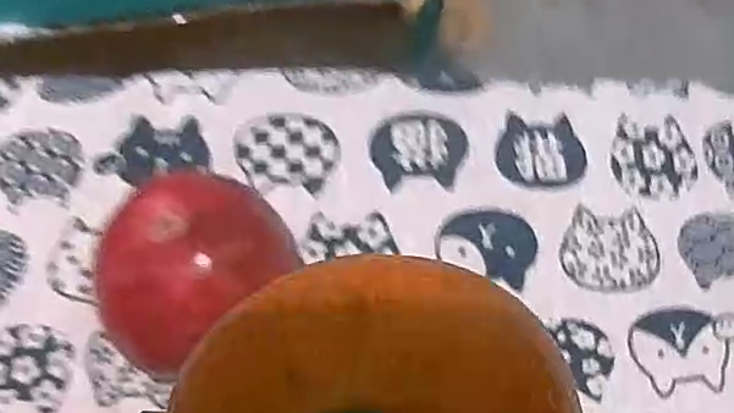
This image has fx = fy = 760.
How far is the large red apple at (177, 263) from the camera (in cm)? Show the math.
True span ≈ 6.4 cm
Opposite edges: (104, 327), (256, 195)
Span in the image = √((256 - 104)² + (327 - 195)²) = 201 px
Depth = focal length × true span / span in the image = 760 × 6.4 / 201 = 24.2 cm
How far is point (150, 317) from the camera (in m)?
0.22
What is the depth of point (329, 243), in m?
0.29
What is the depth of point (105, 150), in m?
0.29
